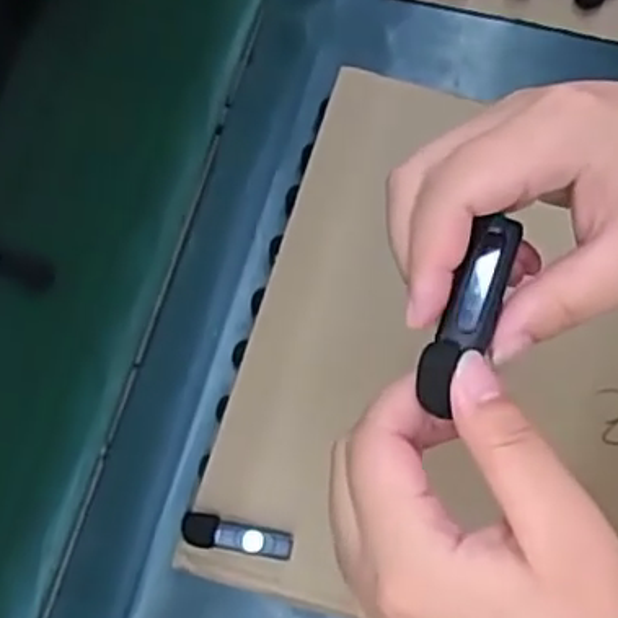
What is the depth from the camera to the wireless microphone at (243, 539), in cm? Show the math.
Edge pixels: (180, 527), (292, 549)
True size across the line of sight ≈ 6.8 cm
Apparent size = sqrt((292 - 180)^2 + (549 - 527)^2) = 114 px
Focal length ≈ 930 px
Depth = focal length * true size / apparent size = 930 * 6.8 / 114 = 55.5 cm
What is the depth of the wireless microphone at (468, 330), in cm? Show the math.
Edge pixels: (510, 217), (430, 417)
True size across the line of sight ≈ 6.4 cm
Apparent size = sqrt((510 - 430)^2 + (417 - 217)^2) = 215 px
Depth = focal length * true size / apparent size = 930 * 6.4 / 215 = 27.7 cm
